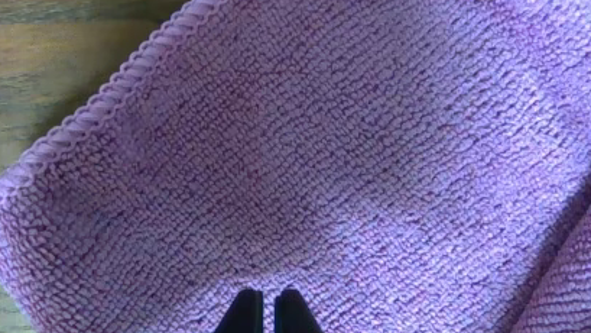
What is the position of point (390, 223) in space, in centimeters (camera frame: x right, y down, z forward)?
(2.0, 1.2, 10.4)

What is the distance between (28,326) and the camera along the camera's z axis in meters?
0.110

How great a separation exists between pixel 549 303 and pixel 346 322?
0.047m

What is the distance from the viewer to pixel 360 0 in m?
0.093

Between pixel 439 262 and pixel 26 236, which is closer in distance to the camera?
pixel 26 236

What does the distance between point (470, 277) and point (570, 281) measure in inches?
0.89

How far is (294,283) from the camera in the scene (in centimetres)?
10.4

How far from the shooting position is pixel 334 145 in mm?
100

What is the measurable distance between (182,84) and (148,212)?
2.7 cm

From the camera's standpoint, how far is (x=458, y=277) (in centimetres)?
10.8

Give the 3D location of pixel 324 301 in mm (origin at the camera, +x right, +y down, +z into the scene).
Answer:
(6, 30, 106)

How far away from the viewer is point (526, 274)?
0.111m

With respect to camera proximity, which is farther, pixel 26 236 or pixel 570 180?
pixel 570 180

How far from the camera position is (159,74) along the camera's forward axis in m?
0.088

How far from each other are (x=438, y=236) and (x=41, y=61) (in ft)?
0.310

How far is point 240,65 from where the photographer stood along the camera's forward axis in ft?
0.303

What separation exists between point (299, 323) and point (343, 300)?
0.031 metres

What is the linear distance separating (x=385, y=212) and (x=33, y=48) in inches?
3.28

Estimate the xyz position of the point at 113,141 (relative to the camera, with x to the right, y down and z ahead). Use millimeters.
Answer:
(-35, -5, 88)

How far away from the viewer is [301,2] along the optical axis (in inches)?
3.58
